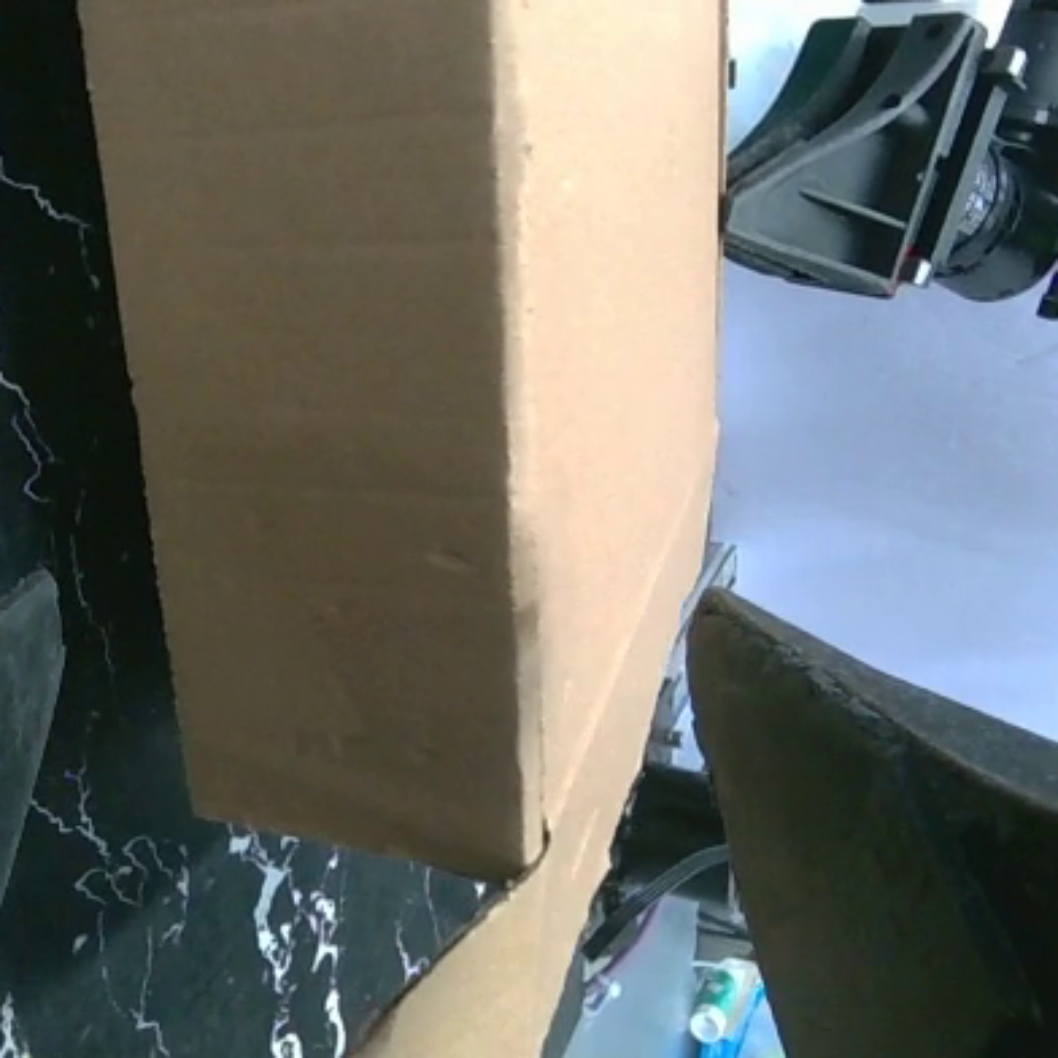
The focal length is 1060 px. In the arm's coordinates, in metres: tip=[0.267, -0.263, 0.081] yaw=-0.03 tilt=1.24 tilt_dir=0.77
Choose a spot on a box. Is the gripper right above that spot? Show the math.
Box: at (408, 63)
Where the gripper would land: (367, 611)
Gap right in the picture ≈ -0.014 m (measured in the arm's xy plane; from this camera angle, the point appears right of the landing spot)
Gap up in the picture ≈ 0.070 m
Picture right, in the arm's axes = (cos(yaw), sin(yaw)) = (cos(-0.03), sin(-0.03)) = (1.000, -0.030)
Picture up, in the arm's axes = (-sin(yaw), cos(yaw)) = (0.030, 1.000)
Move = gap right × picture right + gap up × picture up = -0.014 × (1.000, -0.030) + 0.070 × (0.030, 1.000) = (-0.012, 0.070) m
Goal = tip + move = (0.267, -0.263) + (-0.012, 0.070) = (0.255, -0.193) m
Length of the move = √((-0.012)² + 0.070²) = 0.071 m
Lined up (within 0.02 m)? 0.071 ≥ 0.02, so no
